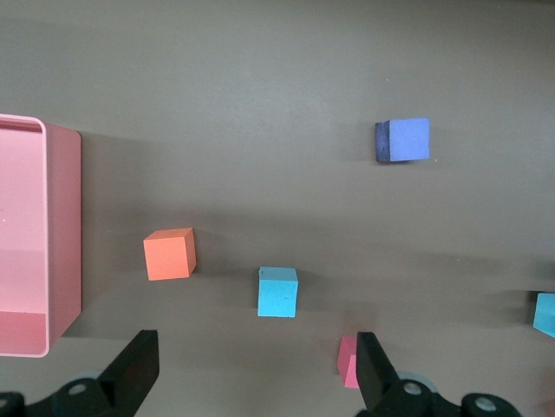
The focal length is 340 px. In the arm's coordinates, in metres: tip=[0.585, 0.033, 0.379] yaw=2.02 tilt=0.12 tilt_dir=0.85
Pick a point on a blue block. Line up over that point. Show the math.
Blue block: at (278, 282)
Spot straight below the gripper: (262, 203)
Gap right in the picture: about 0.021 m
Gap up in the picture: about -0.110 m
Picture right, in the arm's axes = (cos(yaw), sin(yaw)) = (cos(2.02), sin(2.02)) = (-0.434, 0.901)
Picture up, in the arm's axes = (-sin(yaw), cos(yaw)) = (-0.901, -0.434)
Move = gap right * picture right + gap up * picture up = 0.021 * (-0.434, 0.901) + (-0.110) * (-0.901, -0.434) = (0.090, 0.067) m
Goal = tip + move = (0.585, 0.033) + (0.090, 0.067) = (0.675, 0.100) m
Length of the move = sqrt(0.090^2 + 0.067^2) = 0.112 m
Already lined up (within 0.02 m)? 0.112 >= 0.02, so no
